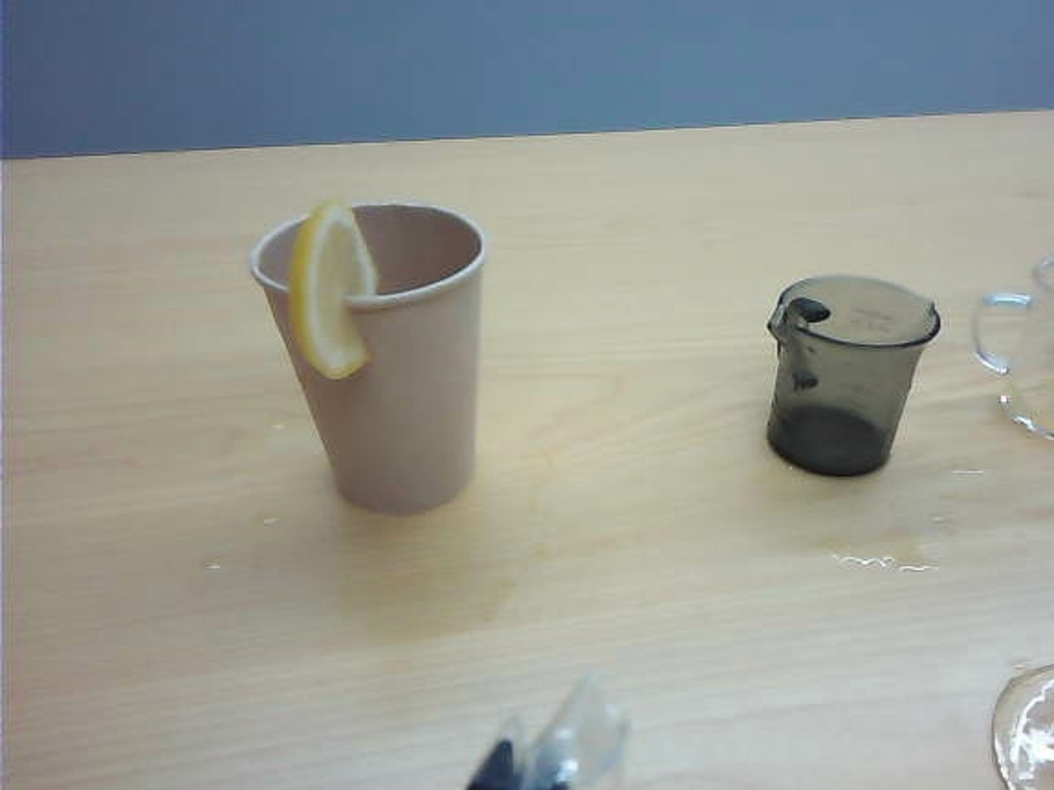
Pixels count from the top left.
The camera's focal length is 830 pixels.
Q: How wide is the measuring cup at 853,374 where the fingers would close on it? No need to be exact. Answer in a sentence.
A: For the measuring cup at 853,374, the width is 2 inches.
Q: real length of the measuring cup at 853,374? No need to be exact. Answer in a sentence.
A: Measured along its longest side, the measuring cup at 853,374 is about 3 inches.
